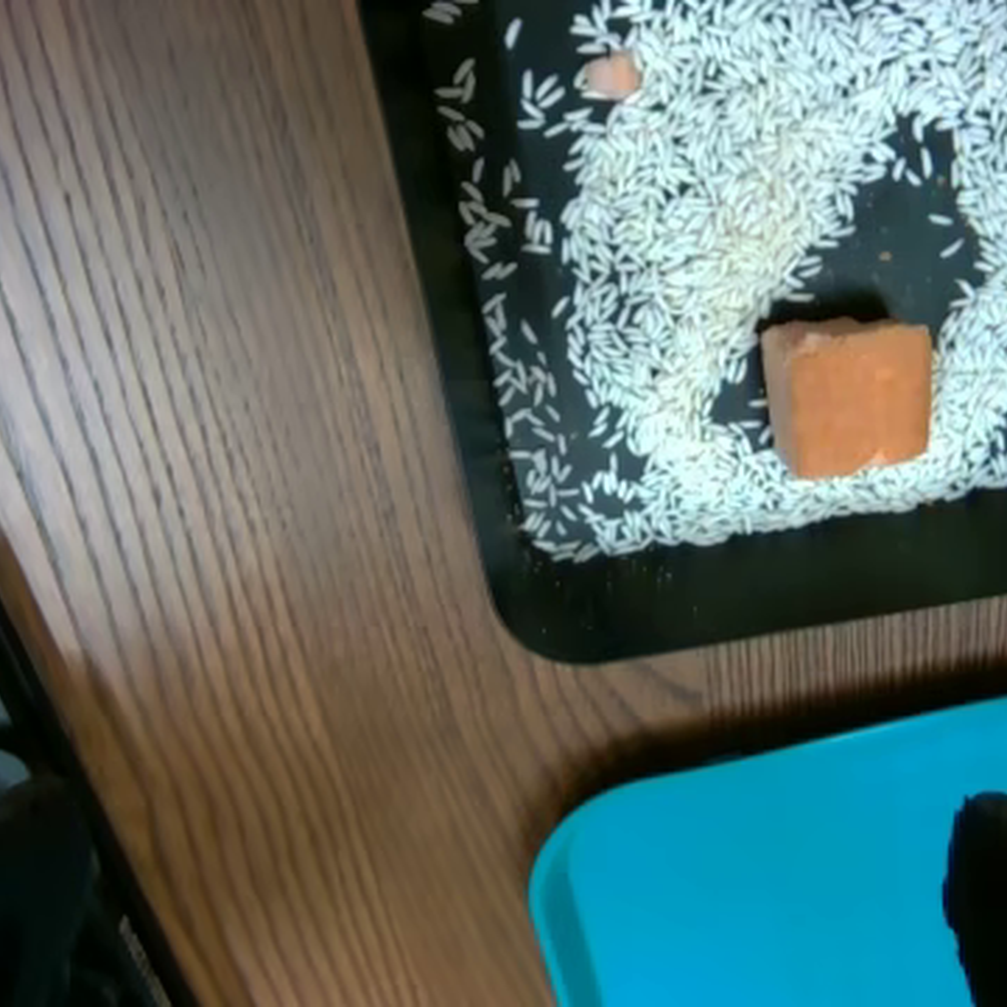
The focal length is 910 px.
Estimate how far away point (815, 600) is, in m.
0.260
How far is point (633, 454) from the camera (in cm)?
25.2
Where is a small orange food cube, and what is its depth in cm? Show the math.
Position in the image: (848, 373)
Opposite edges: (769, 403), (931, 391)
Size in the image = √((931 − 769)² + (403 − 391)²) = 162 px
True size ≈ 3.9 cm
Distance from the camera = focal length × true size ÷ size in the image = 910 × 3.9 ÷ 162 = 21.9 cm
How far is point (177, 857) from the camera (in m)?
0.310
